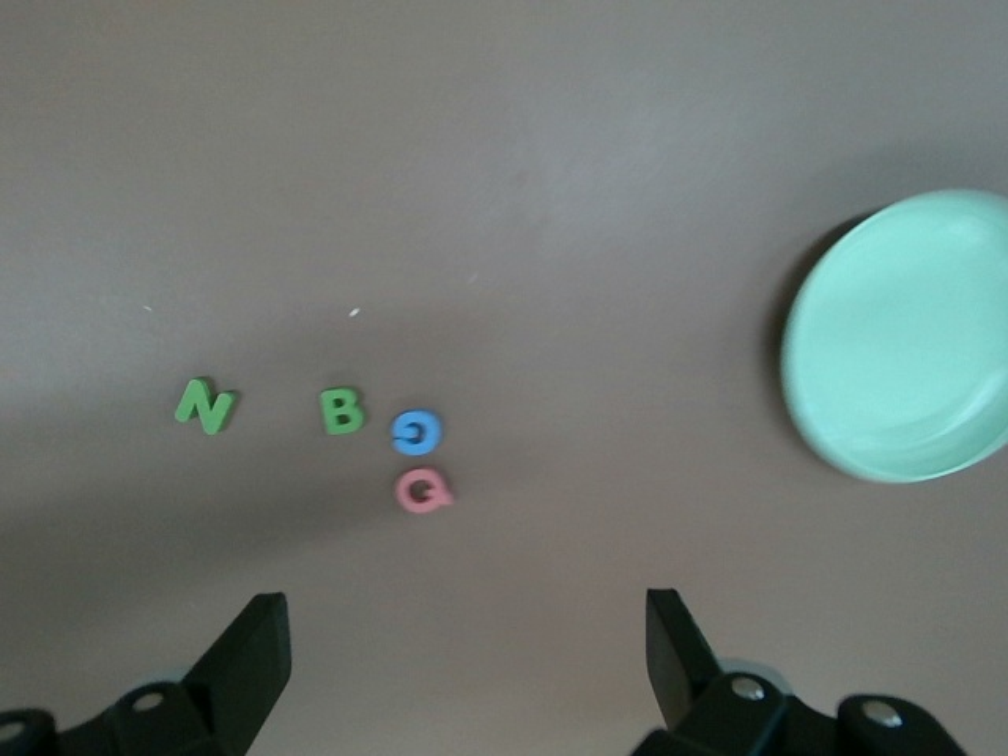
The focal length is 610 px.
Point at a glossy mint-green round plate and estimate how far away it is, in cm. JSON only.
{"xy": [893, 361], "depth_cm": 43.5}
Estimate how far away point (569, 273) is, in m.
0.411
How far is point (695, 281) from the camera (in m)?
0.418
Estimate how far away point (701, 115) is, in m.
0.397
